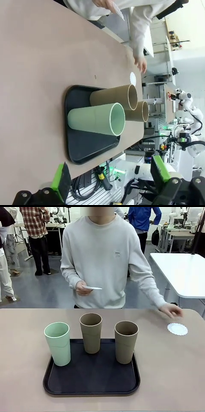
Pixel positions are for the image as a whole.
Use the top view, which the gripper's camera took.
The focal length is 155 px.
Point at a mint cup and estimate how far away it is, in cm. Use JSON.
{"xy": [95, 118], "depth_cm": 39.4}
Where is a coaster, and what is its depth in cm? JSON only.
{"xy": [132, 78], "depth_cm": 95.0}
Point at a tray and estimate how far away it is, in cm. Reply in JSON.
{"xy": [80, 145], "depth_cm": 50.4}
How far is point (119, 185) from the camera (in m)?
0.95
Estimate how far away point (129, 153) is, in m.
2.73
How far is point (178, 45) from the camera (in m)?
3.95
